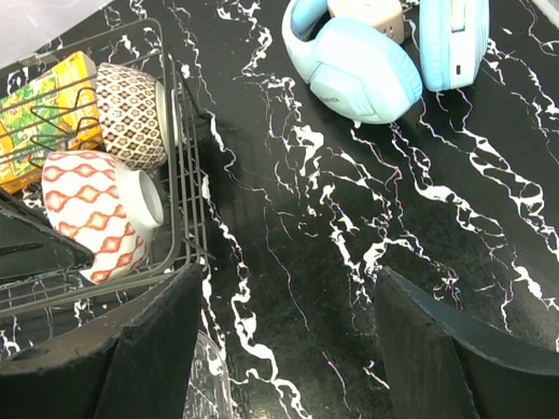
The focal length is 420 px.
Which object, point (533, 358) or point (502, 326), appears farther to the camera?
point (502, 326)

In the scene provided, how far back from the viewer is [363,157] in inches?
16.62

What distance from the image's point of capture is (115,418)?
0.255ft

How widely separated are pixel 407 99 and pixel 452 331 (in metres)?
0.305

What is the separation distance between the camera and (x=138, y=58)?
0.535m

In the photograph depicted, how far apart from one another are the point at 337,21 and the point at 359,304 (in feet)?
0.821

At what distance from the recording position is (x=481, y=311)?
348 millimetres

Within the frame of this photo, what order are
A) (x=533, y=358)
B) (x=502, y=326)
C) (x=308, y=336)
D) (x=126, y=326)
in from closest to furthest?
(x=533, y=358), (x=126, y=326), (x=502, y=326), (x=308, y=336)

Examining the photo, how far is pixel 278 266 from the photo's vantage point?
0.415m

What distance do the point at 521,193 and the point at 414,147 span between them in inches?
4.12

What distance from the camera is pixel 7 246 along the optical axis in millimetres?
272

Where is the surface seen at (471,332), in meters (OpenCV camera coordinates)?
(0.040, 0.026, 0.086)

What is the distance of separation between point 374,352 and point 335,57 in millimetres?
257

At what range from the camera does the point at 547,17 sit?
1.341 ft

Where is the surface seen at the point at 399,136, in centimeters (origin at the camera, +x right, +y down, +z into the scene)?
(11.9, -7.2, 41.8)

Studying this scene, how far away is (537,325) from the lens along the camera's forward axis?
0.332m

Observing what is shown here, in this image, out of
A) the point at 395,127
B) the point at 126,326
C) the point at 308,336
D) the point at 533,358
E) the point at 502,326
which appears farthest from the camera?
the point at 395,127

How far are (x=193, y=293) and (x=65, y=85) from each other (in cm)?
51.4

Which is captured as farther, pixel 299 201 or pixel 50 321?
pixel 50 321

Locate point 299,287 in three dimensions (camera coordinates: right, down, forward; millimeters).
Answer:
(20, 74, 402)

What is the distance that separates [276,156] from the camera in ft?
1.485

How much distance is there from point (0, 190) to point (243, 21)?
353 mm

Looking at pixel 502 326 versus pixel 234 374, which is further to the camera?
pixel 234 374
